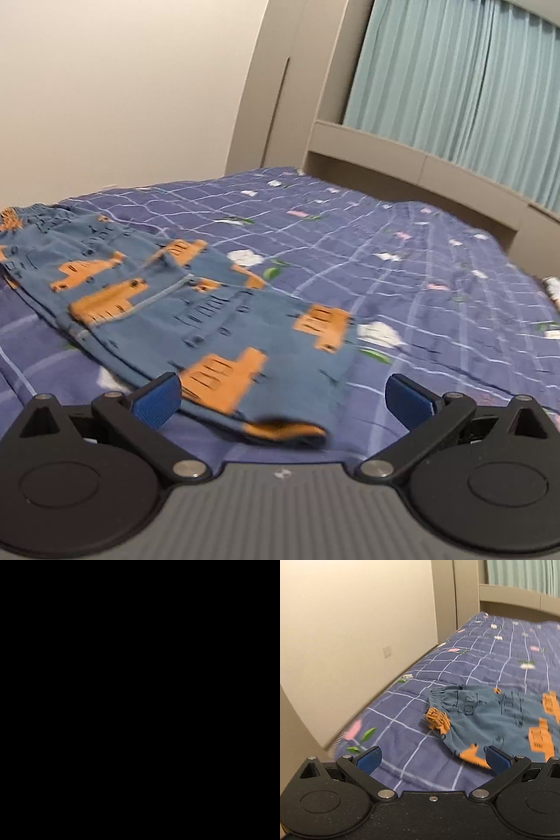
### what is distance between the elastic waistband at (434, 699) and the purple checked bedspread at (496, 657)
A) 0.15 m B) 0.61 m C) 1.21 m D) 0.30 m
D)

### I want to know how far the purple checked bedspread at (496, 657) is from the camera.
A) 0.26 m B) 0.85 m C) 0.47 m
C)

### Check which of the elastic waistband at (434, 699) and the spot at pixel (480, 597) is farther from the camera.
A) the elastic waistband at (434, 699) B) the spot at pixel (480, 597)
B)

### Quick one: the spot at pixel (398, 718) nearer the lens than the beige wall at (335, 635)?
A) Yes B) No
A)

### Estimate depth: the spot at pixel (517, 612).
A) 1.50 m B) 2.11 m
A)

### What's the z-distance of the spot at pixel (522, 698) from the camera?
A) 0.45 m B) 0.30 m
B)

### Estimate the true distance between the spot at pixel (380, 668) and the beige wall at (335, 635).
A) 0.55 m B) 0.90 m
A)

